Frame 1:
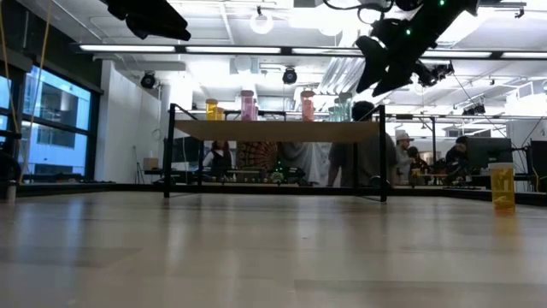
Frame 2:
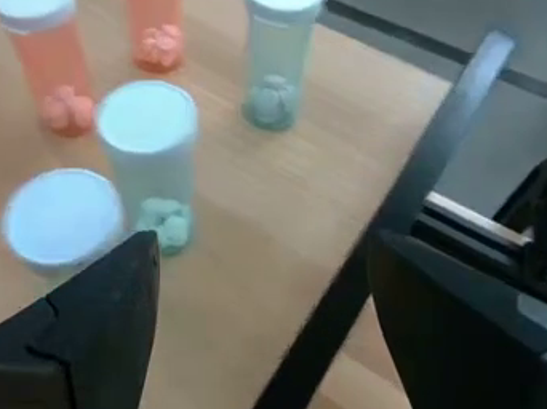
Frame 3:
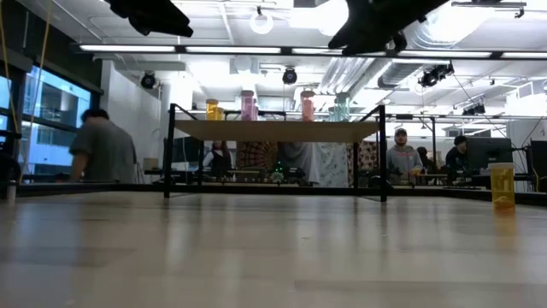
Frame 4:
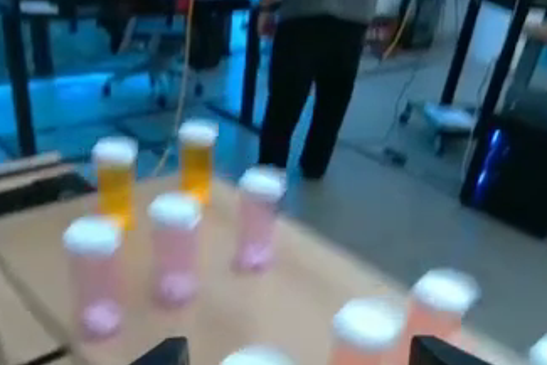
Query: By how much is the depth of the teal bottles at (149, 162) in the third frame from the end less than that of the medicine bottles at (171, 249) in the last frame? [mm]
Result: 171 millimetres
